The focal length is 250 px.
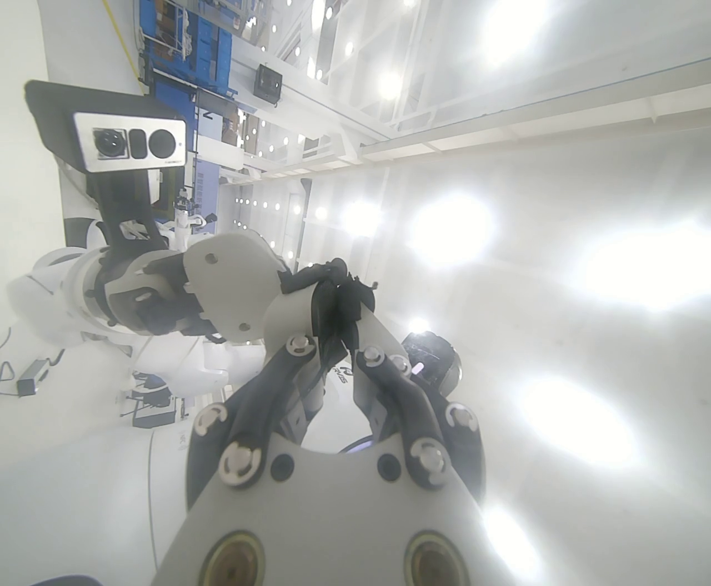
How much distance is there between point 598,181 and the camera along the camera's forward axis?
276.1 cm

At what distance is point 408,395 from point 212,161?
6546 mm

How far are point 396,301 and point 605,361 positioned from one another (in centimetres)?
280.8

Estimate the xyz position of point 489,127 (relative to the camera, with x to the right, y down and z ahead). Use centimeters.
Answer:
(203.3, -225.5, 342.1)

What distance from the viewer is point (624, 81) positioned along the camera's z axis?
2.511m

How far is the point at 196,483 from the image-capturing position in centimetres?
6.2

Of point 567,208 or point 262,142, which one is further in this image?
point 262,142

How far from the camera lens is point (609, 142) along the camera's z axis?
2.740 meters

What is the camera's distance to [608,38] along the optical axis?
266.9cm

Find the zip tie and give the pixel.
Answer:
[356, 289]

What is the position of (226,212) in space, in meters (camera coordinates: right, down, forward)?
(-3.009, -2.048, 6.473)

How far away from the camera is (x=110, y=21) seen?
2.662 metres

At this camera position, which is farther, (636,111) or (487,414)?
(487,414)

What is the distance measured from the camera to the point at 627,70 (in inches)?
101.80

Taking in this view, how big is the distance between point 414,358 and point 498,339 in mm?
3462

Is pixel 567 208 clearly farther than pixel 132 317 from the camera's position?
Yes

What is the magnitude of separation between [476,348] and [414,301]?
4.137 feet

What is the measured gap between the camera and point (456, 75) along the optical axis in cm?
383.8
